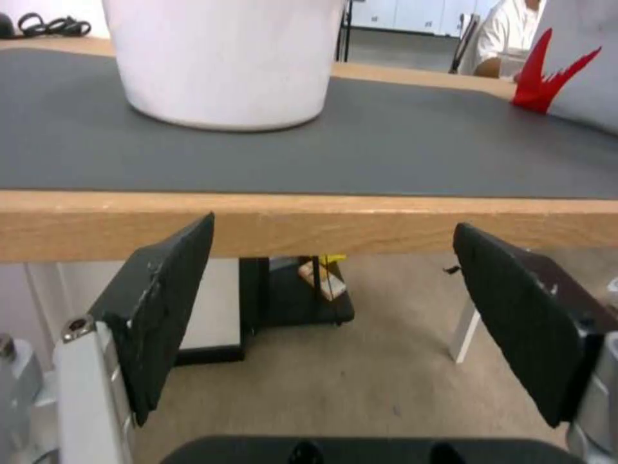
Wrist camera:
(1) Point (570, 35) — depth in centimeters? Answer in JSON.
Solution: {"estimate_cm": 42}
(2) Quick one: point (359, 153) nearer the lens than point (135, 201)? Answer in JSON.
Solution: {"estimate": false}
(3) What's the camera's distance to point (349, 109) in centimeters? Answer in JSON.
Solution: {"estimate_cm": 38}
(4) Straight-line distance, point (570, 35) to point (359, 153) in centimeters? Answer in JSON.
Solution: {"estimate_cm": 37}
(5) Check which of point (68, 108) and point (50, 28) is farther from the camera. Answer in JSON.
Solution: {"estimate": "point (50, 28)"}
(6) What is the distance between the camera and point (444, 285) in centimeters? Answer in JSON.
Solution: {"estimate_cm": 156}
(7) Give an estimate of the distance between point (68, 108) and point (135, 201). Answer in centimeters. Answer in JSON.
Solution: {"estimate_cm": 16}
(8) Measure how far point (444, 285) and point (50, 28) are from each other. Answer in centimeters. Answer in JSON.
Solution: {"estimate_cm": 159}
